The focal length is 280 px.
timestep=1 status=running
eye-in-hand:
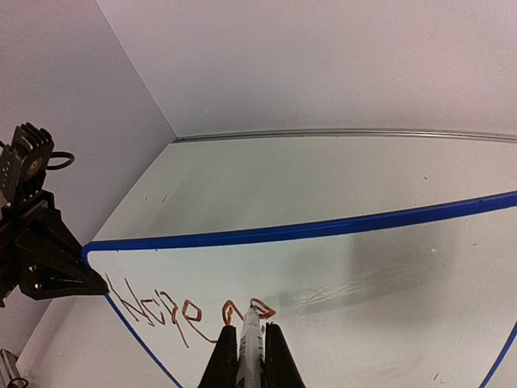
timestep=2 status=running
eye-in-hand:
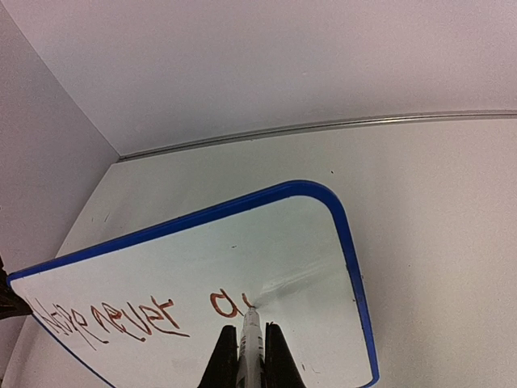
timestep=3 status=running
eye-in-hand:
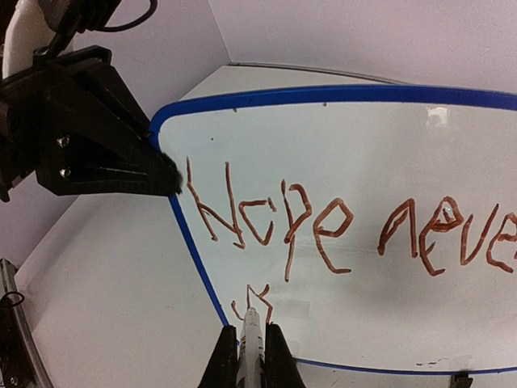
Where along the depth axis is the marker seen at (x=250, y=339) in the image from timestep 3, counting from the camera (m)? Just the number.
0.09
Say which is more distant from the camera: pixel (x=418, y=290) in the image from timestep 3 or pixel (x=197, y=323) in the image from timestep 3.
pixel (x=197, y=323) in the image from timestep 3
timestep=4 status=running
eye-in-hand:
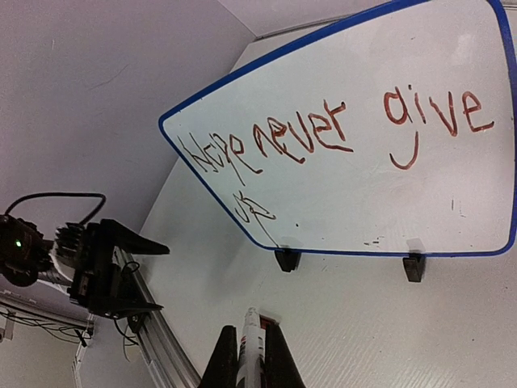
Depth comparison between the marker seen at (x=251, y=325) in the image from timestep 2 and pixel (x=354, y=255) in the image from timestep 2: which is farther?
pixel (x=354, y=255) in the image from timestep 2
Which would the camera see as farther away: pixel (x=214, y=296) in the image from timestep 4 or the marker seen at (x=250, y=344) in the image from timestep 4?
pixel (x=214, y=296) in the image from timestep 4
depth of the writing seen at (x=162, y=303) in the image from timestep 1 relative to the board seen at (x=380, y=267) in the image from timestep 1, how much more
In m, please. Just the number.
0.06
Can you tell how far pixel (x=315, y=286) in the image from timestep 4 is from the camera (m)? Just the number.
0.30
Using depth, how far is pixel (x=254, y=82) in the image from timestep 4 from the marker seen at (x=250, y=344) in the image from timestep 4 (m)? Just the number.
0.15
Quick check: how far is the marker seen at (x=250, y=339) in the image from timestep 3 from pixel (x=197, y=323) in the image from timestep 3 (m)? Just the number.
0.21
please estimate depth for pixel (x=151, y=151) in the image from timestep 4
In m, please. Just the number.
0.71
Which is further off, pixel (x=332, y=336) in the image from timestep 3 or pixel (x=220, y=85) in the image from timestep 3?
pixel (x=220, y=85) in the image from timestep 3
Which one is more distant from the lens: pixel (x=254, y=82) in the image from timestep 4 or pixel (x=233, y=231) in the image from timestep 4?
pixel (x=233, y=231) in the image from timestep 4
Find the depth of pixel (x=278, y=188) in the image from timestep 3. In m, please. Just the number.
0.12
